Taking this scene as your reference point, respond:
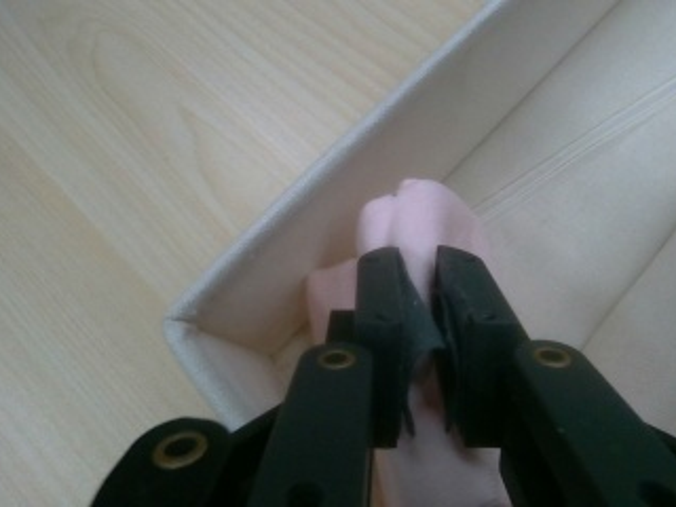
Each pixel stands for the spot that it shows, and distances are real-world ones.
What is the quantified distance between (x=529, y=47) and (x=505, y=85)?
0.050ft

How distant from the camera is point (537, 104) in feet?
0.67

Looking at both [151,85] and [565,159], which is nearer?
[565,159]

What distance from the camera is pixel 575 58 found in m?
0.21

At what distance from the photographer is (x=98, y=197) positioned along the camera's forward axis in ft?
0.75

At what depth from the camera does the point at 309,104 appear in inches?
9.12

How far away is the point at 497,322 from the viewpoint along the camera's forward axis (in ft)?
0.24

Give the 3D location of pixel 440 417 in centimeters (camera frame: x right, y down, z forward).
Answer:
(1.9, 3.1, 8.5)

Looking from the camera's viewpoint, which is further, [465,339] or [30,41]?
[30,41]

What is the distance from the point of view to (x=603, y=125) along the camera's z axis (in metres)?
0.20

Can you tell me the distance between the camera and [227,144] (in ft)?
0.76

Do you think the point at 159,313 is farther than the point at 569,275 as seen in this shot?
Yes

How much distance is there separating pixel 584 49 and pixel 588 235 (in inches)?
3.69

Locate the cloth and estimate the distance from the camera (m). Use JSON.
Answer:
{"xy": [421, 271], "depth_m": 0.098}

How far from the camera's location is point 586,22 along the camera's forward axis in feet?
0.66

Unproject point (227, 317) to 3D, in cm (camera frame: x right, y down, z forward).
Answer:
(-2.9, 1.7, 12.3)

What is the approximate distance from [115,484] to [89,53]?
266 mm
